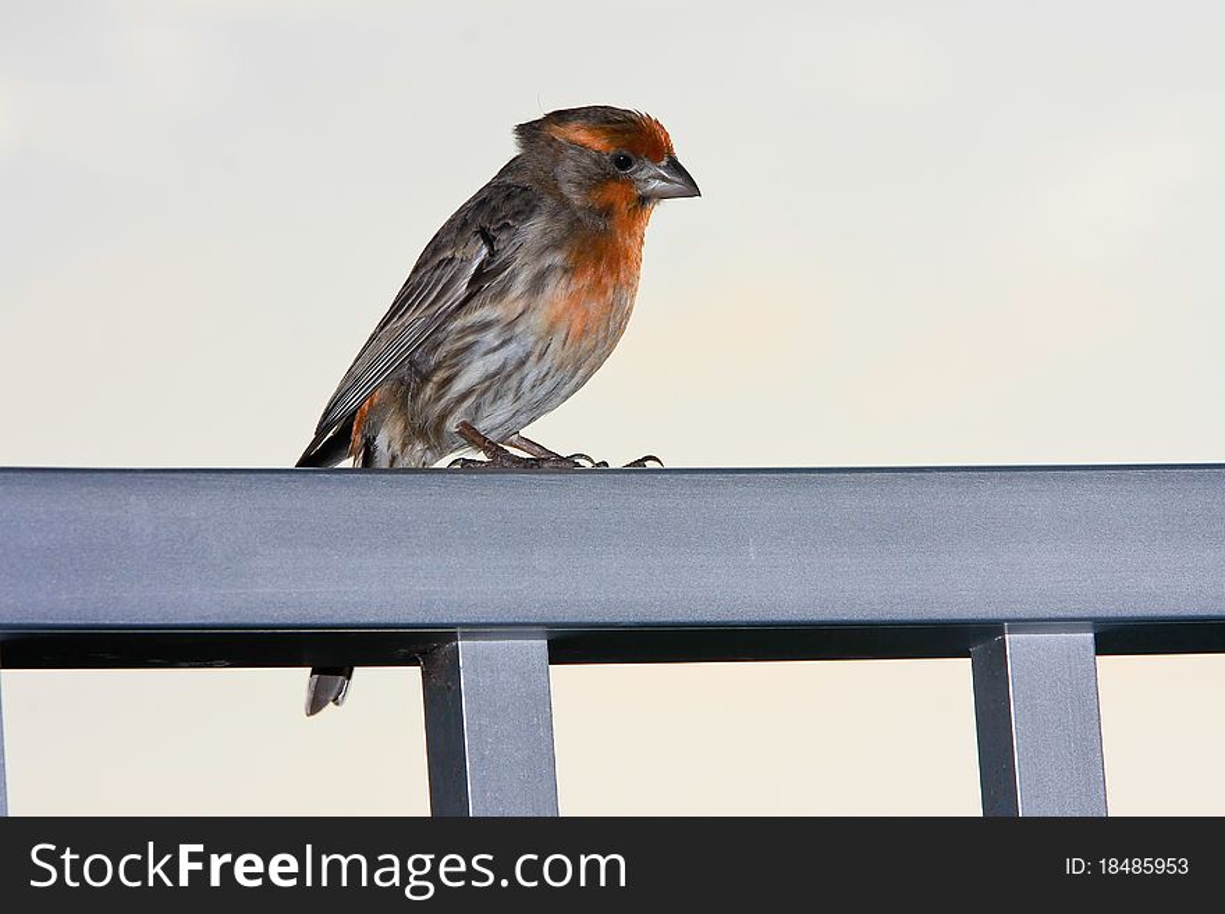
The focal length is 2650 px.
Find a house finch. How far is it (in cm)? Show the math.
Location: (507, 306)
Opposite edges: (306, 711), (645, 114)
Apparent size = sqrt((645 - 306)^2 + (711 - 114)^2) = 687 px
Real size ≈ 12.7 cm
Distance = focal length * real size / apparent size = 2650 * 12.7 / 687 = 49.0 cm
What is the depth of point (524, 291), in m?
0.484
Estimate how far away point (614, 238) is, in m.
0.489
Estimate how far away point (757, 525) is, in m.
0.266
